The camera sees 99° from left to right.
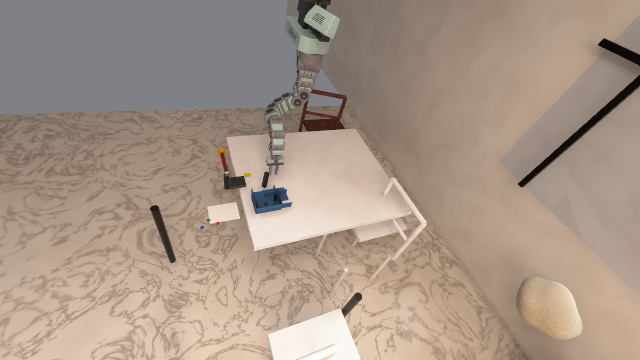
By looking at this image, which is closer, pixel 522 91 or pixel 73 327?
pixel 73 327

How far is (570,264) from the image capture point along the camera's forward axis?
1987 mm

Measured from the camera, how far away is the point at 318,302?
2.27 meters

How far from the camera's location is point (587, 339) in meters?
1.95

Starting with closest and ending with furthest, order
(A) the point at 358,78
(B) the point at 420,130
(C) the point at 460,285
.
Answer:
(C) the point at 460,285, (B) the point at 420,130, (A) the point at 358,78

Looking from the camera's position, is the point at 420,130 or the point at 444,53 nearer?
the point at 444,53

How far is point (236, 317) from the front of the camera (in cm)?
206.5

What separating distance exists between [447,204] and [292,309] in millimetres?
1884

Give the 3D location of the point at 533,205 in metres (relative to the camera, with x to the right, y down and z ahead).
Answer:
(1.668, 0.199, 2.157)

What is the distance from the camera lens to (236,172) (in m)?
2.00

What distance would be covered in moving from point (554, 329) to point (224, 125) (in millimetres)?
3558

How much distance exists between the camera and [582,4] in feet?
5.73

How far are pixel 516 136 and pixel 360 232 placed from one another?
1462mm

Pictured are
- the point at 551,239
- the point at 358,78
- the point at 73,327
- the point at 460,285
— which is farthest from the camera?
the point at 358,78

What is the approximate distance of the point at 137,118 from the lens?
321.9cm

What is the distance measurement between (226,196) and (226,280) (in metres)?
0.86

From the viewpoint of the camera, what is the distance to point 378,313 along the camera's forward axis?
91.42 inches

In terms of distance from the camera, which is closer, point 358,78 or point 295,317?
point 295,317

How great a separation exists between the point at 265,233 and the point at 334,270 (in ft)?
3.35

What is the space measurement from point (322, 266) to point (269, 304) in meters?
0.56

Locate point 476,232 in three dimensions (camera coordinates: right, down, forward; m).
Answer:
(1.497, 0.502, 2.642)

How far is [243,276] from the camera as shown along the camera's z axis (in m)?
2.28

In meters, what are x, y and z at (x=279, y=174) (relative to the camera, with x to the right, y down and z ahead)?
(-0.306, -0.042, 2.086)
